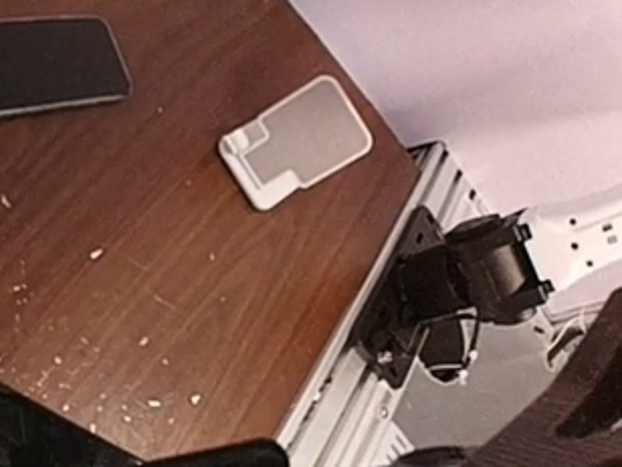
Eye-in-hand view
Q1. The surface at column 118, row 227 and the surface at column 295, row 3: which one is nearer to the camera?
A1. surface at column 118, row 227

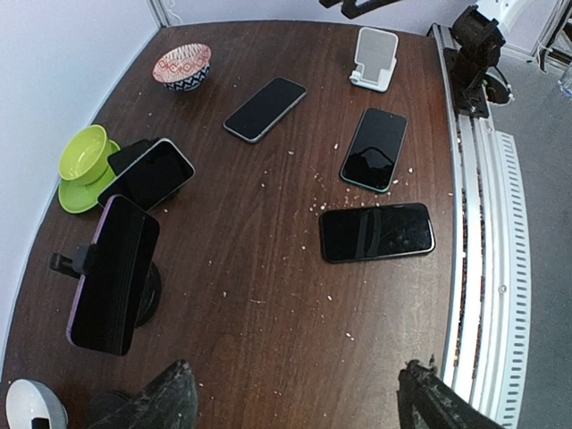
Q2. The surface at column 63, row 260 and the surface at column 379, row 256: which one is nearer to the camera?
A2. surface at column 63, row 260

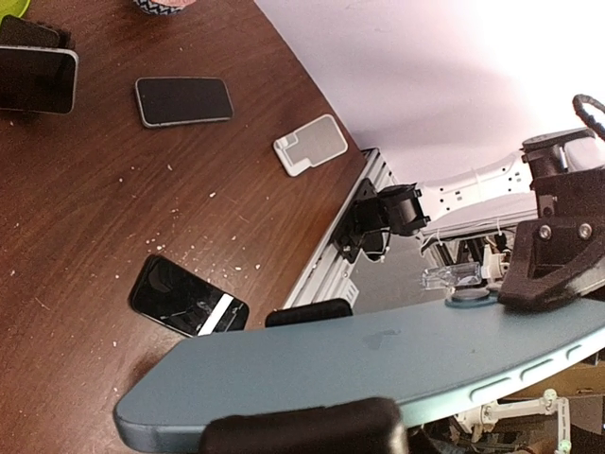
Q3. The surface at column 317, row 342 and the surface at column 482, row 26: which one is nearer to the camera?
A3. surface at column 317, row 342

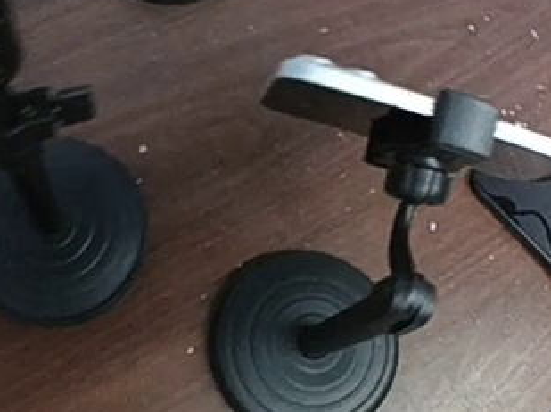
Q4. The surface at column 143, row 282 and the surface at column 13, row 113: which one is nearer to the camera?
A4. surface at column 13, row 113

